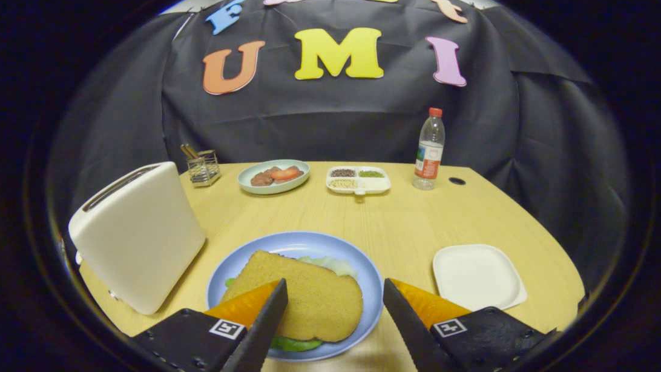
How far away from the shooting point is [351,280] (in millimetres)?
168

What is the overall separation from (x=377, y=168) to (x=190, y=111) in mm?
902

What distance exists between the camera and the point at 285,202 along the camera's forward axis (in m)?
0.426

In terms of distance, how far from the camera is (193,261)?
23.0 centimetres

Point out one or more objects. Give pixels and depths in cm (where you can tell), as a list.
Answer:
- white tray (477, 275): 18.4 cm
- leafy greens (293, 343)
- toaster (136, 235)
- blue plate (372, 289): 17.7 cm

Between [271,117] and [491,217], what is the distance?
833mm

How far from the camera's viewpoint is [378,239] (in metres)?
0.299

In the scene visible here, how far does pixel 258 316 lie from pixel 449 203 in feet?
1.479

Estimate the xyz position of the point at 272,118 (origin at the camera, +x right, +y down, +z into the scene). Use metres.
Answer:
(-0.242, -0.320, 0.734)

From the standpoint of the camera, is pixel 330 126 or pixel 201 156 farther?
pixel 330 126

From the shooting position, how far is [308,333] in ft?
0.371

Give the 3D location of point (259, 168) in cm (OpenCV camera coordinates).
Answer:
(-22.5, -6.5, 59.2)

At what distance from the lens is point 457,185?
48.9 cm

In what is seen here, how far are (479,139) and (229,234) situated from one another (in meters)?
1.010

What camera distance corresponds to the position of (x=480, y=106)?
0.615 m

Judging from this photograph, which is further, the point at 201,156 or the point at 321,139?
the point at 321,139

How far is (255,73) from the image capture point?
2.137ft

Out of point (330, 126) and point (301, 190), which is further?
point (330, 126)
